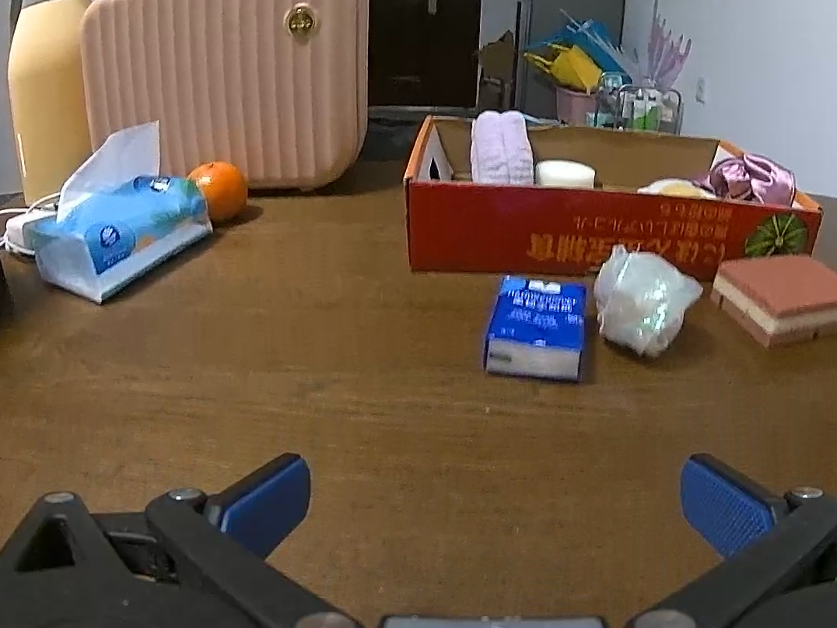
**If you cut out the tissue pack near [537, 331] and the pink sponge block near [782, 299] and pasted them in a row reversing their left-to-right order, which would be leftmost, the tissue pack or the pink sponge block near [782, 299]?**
the pink sponge block

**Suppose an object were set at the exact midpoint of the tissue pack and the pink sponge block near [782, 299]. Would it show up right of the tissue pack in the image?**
yes

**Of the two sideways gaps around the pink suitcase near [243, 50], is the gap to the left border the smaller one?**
yes

